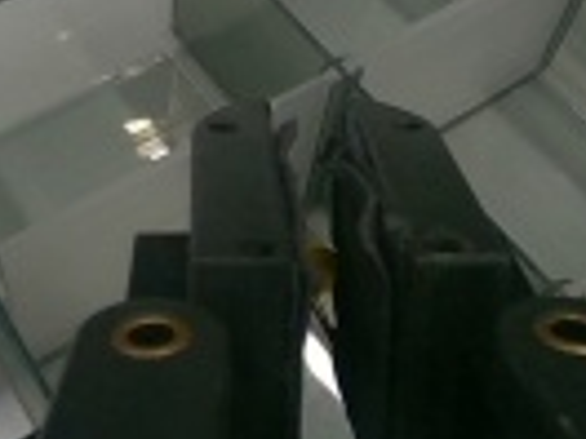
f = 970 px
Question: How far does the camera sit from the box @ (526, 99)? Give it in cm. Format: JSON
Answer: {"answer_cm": 20.6}

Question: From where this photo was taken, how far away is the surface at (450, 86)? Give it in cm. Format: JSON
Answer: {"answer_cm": 18.5}

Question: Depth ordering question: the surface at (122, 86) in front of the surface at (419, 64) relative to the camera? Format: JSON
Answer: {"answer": false}

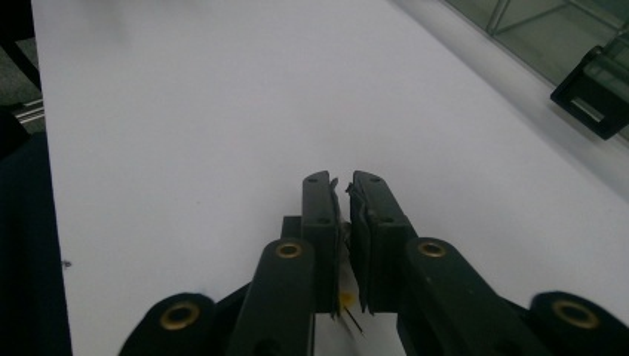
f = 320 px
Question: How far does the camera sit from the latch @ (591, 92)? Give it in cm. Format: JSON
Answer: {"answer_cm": 12.0}

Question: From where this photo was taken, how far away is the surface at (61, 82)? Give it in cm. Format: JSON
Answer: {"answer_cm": 15.6}

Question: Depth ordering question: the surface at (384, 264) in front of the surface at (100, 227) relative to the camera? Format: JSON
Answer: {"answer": true}

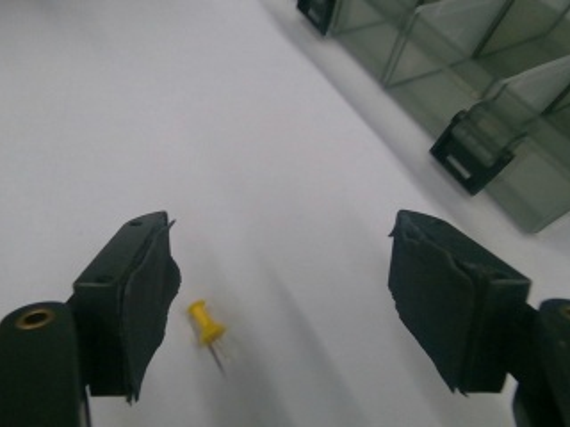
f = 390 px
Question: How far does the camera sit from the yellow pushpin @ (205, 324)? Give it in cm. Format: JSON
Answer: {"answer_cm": 12.4}

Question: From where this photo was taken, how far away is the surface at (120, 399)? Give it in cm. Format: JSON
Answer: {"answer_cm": 11.3}

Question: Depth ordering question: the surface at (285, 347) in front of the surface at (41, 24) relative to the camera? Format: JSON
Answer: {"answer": true}

